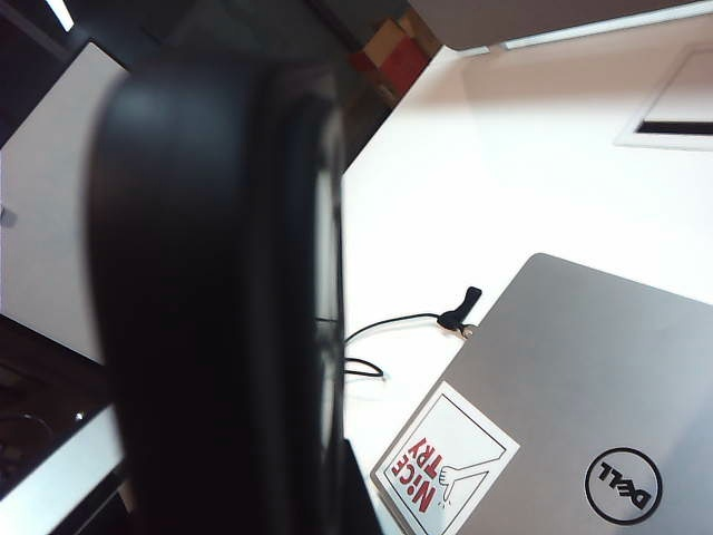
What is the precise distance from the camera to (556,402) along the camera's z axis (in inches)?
12.84

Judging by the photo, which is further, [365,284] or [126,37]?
[126,37]

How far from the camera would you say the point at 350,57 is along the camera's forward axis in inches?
108.85

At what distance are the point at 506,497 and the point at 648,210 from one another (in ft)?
0.781

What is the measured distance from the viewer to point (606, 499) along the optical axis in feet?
0.893

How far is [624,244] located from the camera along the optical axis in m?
0.386

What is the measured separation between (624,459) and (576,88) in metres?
0.411

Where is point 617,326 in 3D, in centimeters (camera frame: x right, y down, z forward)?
(16.4, 3.9, 32.7)

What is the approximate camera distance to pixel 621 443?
0.284 m

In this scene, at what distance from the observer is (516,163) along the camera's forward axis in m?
0.547

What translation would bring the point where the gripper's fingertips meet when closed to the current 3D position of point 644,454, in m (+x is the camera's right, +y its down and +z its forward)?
(0.159, 0.064, 0.176)

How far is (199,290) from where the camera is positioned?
45 mm

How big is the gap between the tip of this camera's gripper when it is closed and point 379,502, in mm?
343

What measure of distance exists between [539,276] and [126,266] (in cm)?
38.8

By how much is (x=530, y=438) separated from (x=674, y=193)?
8.44 inches

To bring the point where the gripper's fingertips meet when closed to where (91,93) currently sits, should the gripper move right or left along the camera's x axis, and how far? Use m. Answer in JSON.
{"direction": "left", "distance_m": 1.022}

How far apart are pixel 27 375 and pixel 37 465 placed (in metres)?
2.597

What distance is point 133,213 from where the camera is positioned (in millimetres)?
44

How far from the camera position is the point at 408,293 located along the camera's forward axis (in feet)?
1.791

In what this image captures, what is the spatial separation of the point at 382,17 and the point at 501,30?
2.178 meters

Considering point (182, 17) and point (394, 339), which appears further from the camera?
point (182, 17)

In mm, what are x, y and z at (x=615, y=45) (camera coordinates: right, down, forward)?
(270, -236, 545)

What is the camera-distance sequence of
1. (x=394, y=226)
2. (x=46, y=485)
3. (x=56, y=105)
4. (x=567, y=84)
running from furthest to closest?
(x=56, y=105) > (x=394, y=226) > (x=567, y=84) > (x=46, y=485)

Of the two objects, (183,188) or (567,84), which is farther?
(567,84)

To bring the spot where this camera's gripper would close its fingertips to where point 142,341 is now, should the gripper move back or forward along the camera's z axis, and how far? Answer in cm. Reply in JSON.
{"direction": "back", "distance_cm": 5.0}

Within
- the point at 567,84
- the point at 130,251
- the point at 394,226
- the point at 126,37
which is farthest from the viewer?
the point at 126,37

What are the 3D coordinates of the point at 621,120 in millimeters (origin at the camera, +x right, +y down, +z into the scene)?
(238, -133, 469)
